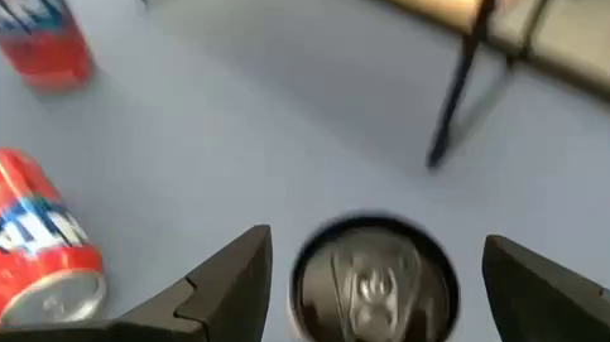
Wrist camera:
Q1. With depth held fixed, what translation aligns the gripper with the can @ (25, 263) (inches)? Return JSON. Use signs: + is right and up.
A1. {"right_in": -7.3, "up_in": -2.4}

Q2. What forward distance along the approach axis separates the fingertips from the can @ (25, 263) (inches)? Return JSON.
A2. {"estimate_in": 3.7}

